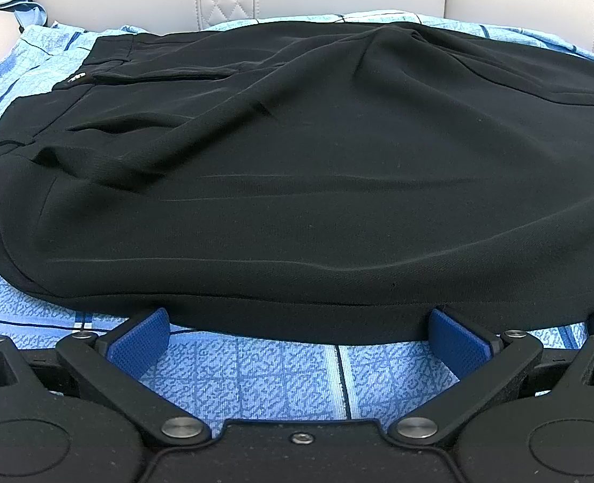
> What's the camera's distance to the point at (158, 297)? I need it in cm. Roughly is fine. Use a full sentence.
From where the picture was taken, the point at (158, 297) is about 14 cm away.
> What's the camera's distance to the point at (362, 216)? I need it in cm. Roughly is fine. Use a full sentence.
From where the picture was taken, the point at (362, 216) is about 17 cm away.
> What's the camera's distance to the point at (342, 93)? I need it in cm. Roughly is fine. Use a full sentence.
From where the picture was taken, the point at (342, 93) is about 24 cm away.
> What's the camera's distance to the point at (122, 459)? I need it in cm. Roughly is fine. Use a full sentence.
From where the picture was taken, the point at (122, 459) is about 5 cm away.
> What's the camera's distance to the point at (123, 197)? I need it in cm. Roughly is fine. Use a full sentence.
From where the picture was taken, the point at (123, 197) is about 17 cm away.
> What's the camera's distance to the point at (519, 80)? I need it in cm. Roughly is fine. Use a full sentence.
From where the picture was taken, the point at (519, 80) is about 26 cm away.
